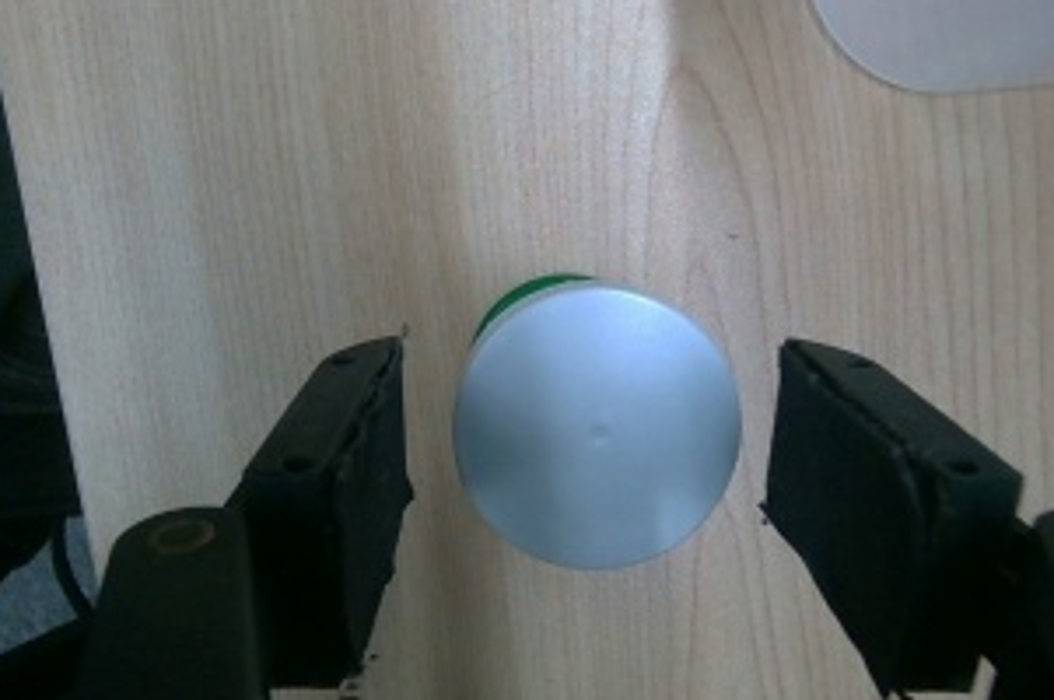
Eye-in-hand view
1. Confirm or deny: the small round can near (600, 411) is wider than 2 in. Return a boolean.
false
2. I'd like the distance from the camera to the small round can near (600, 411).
4.0 in
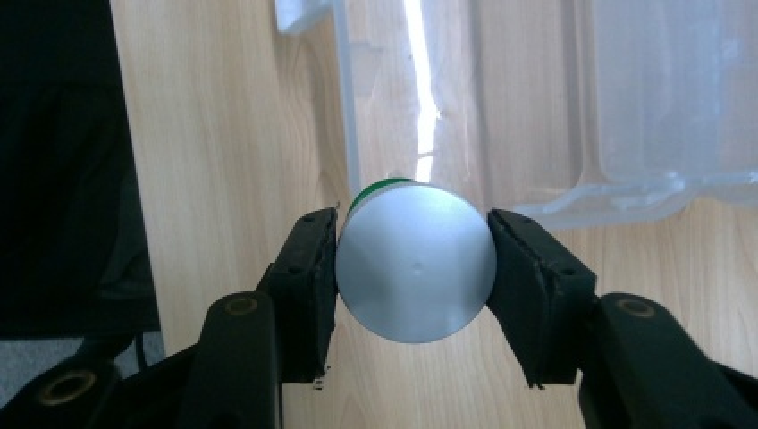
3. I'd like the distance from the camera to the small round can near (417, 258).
3.6 in
